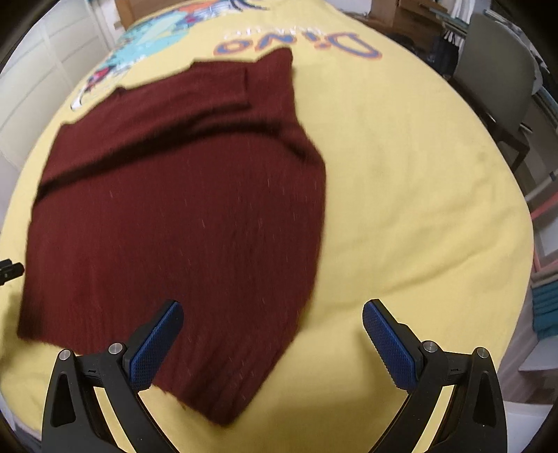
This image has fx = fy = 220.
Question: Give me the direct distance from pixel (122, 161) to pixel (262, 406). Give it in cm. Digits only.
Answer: 29.1

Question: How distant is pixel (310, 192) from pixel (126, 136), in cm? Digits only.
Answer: 25.4

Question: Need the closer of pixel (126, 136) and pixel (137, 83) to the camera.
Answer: pixel (126, 136)

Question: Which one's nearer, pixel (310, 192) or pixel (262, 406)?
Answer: pixel (262, 406)

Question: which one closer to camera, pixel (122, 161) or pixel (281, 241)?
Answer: pixel (281, 241)

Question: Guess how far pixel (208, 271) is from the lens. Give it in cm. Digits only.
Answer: 15.5

